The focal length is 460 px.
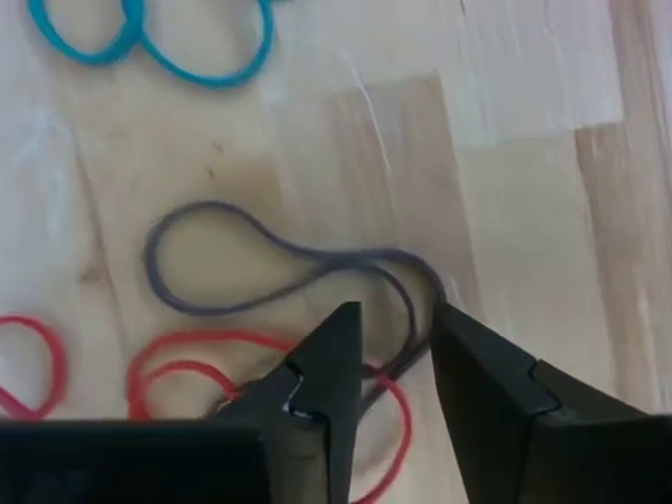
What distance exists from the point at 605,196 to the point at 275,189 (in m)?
0.08

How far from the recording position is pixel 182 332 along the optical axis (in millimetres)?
116

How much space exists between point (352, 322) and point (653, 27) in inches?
4.00

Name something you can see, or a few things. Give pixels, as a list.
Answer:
- grey rubber band [284, 273]

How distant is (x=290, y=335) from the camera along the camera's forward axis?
0.12m

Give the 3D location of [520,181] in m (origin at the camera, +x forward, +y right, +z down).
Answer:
(0.110, 0.046, -0.017)

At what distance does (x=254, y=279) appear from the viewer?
0.11m

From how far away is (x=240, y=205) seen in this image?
11.2 centimetres

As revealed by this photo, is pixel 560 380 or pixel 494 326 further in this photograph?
pixel 494 326

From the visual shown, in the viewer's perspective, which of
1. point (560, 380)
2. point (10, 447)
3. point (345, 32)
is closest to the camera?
point (10, 447)

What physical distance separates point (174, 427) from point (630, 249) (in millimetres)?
117

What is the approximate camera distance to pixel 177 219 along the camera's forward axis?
11.3 centimetres

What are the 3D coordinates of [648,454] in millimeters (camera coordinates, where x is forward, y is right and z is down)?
(39, 28, 18)

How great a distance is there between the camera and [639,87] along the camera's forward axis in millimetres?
107

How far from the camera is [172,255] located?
11.4 cm

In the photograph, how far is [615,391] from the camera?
0.12 m

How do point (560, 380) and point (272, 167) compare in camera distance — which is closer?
point (560, 380)

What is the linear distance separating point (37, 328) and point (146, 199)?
0.140ft
